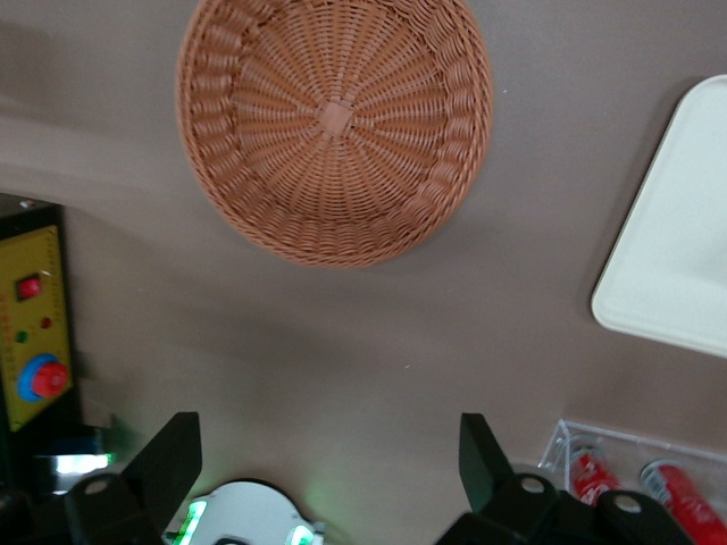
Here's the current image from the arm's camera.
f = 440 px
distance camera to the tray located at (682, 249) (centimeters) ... 47
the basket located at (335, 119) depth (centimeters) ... 45
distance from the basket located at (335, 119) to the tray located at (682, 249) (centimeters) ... 39
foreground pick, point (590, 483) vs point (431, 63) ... point (431, 63)
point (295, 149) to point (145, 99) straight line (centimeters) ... 17
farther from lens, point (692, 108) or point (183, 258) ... point (183, 258)
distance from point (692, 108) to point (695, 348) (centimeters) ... 27
